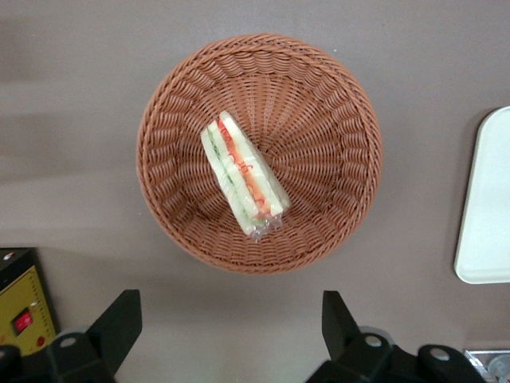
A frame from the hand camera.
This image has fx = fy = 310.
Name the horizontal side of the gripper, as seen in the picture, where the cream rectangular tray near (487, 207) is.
right

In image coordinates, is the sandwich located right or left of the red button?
right

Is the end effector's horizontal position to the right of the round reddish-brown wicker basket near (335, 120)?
No

